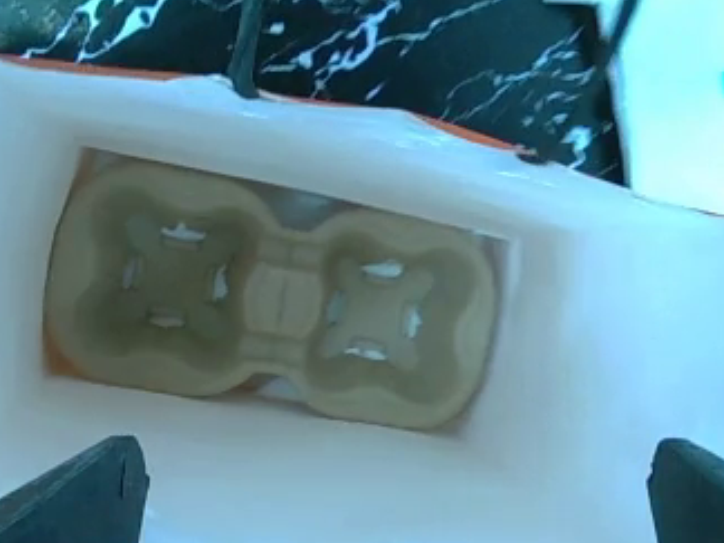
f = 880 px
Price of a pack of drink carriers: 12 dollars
Input: Give the depth of the spot at (691, 130) relative to the camera.
Output: 0.483 metres
Input: Quick one: depth of the spot at (599, 369)?
Output: 0.303 metres
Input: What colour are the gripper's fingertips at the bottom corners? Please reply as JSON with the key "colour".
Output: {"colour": "black"}
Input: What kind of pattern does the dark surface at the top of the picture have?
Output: White marble-like veins
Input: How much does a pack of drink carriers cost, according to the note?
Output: A pack of drink carriers costs 12 dollars.
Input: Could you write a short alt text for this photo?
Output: A two-cup drink carrier sits at the bottom of an open white bag, seen from above between two dark gripper fingers.
Input: What's the depth of the brown cup carrier seen at (267, 291) in this frame?
Output: 0.431 metres
